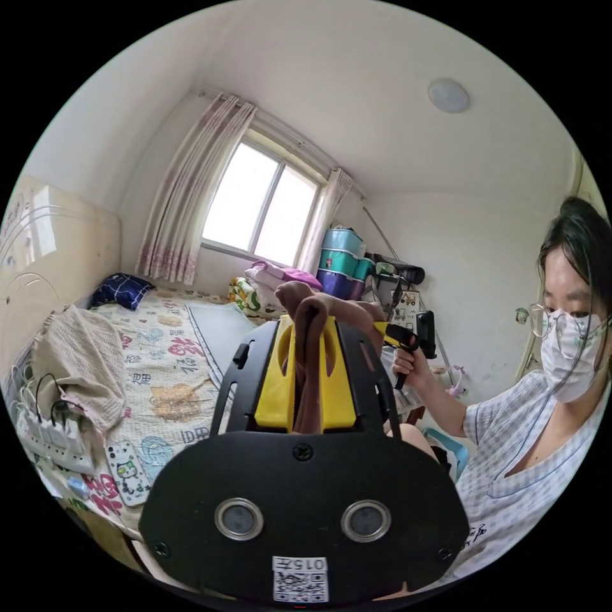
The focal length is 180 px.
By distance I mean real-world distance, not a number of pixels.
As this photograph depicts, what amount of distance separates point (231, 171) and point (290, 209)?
4.426 feet

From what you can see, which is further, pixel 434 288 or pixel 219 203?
pixel 434 288

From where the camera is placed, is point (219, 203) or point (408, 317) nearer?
point (219, 203)

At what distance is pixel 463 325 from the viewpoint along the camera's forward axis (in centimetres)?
241.2

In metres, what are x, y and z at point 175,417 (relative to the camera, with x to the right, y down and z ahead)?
(-0.548, 0.438, 0.542)

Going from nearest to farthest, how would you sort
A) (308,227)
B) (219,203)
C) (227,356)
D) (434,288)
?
1. (227,356)
2. (219,203)
3. (434,288)
4. (308,227)

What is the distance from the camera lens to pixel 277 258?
3369mm

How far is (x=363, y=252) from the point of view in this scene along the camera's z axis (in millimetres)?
3365

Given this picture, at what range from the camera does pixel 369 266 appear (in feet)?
10.640

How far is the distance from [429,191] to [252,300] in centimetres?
404.1

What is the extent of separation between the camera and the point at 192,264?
207.6 cm

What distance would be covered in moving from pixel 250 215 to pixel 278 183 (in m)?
0.851

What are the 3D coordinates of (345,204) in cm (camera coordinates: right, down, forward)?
(82.5, -234.7, 346.6)

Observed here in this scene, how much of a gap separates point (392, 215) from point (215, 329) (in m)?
4.015

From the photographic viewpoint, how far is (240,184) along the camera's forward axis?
240.1 cm

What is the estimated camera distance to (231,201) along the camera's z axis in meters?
2.428

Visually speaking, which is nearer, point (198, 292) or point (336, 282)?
point (198, 292)

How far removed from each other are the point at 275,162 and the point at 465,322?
4.456 meters

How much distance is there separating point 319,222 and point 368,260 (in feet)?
3.911

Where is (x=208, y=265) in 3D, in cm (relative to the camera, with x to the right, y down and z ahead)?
(-144.9, -68.3, 234.2)

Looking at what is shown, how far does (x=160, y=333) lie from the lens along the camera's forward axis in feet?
3.389

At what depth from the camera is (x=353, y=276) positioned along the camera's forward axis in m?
3.314

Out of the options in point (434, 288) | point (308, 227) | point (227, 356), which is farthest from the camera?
point (308, 227)
